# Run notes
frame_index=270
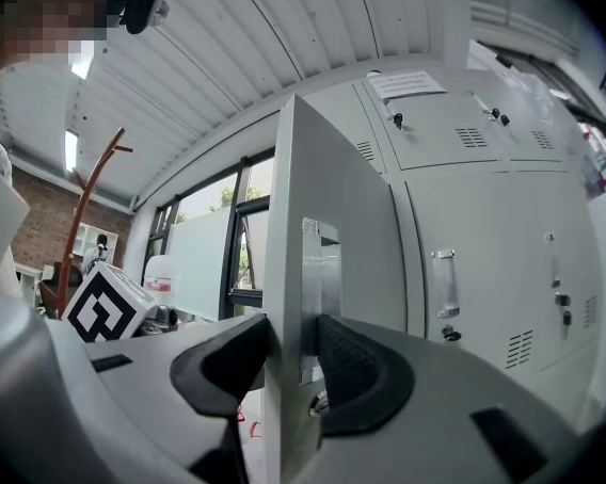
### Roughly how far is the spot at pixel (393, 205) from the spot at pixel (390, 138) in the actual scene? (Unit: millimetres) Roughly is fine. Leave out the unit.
185

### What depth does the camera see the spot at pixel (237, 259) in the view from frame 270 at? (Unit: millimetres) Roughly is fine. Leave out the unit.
1425

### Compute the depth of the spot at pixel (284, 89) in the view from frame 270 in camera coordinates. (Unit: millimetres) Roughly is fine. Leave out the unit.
1161

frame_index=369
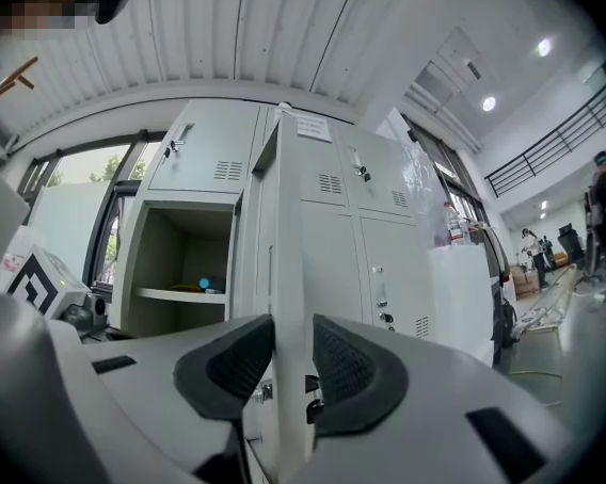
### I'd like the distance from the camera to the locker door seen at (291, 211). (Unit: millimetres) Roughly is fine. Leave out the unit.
119

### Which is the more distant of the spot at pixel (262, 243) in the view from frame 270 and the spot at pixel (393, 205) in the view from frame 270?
spot at pixel (262, 243) in the view from frame 270

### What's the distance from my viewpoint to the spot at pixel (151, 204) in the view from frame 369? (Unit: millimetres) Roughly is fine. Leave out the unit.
300

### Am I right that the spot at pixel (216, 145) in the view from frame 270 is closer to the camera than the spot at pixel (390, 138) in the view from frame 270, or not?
no

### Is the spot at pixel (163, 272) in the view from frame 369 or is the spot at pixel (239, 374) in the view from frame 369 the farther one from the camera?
spot at pixel (163, 272) in the view from frame 369

